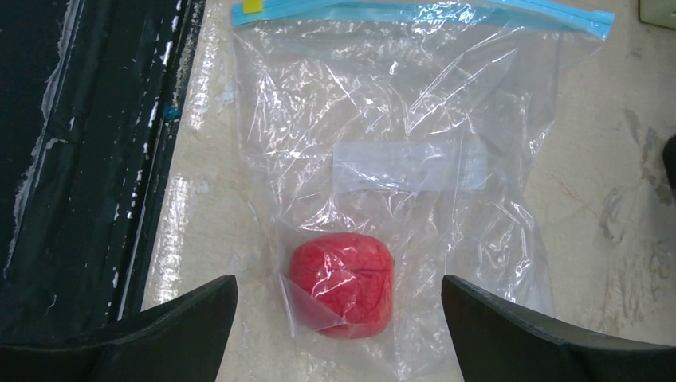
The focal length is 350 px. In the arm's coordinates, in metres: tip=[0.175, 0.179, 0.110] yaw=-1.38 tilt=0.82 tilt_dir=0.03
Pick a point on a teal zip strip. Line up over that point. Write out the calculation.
Teal zip strip: pixel (592, 21)
Where the gripper would land: (324, 265)
Gap right in the picture ≈ 0.171 m
Gap up in the picture ≈ 0.152 m
Picture right, in the arm's axes = (cos(yaw), sin(yaw)) = (cos(-1.38), sin(-1.38)) = (0.190, -0.982)
Picture up, in the arm's axes = (-sin(yaw), cos(yaw)) = (0.982, 0.190)
Move = gap right × picture right + gap up × picture up = 0.171 × (0.190, -0.982) + 0.152 × (0.982, 0.190) = (0.182, -0.139) m
Target = tip + move = (0.175, 0.179) + (0.182, -0.139) = (0.357, 0.040) m
Length of the move = √(0.182² + (-0.139)²) = 0.229 m
Lined up already (within 0.02 m)? 0.229 ≥ 0.02, so no
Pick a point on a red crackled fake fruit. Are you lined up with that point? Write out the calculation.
Red crackled fake fruit: pixel (341, 268)
Where the gripper would land: (324, 265)
Gap right in the picture ≈ 0.010 m
Gap up in the picture ≈ -0.002 m
Picture right, in the arm's axes = (cos(yaw), sin(yaw)) = (cos(-1.38), sin(-1.38)) = (0.190, -0.982)
Picture up, in the arm's axes = (-sin(yaw), cos(yaw)) = (0.982, 0.190)
Move = gap right × picture right + gap up × picture up = 0.010 × (0.190, -0.982) + (-0.002) × (0.982, 0.190) = (0.000, -0.010) m
Target = tip + move = (0.175, 0.179) + (0.000, -0.010) = (0.175, 0.169) m
Length of the move = √(0.000² + (-0.010)²) = 0.010 m
Lined up (within 0.02 m)? 0.010 < 0.02, so yes
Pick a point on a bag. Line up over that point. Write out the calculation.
Bag: pixel (398, 93)
Where the gripper would land: (324, 265)
Gap right in the picture ≈ 0.065 m
Gap up in the picture ≈ 0.124 m
Picture right, in the arm's axes = (cos(yaw), sin(yaw)) = (cos(-1.38), sin(-1.38)) = (0.190, -0.982)
Picture up, in the arm's axes = (-sin(yaw), cos(yaw)) = (0.982, 0.190)
Move = gap right × picture right + gap up × picture up = 0.065 × (0.190, -0.982) + 0.124 × (0.982, 0.190) = (0.134, -0.040) m
Target = tip + move = (0.175, 0.179) + (0.134, -0.040) = (0.309, 0.139) m
Length of the move = √(0.134² + (-0.040)²) = 0.140 m
Lined up already (within 0.02 m)? 0.140 ≥ 0.02, so no
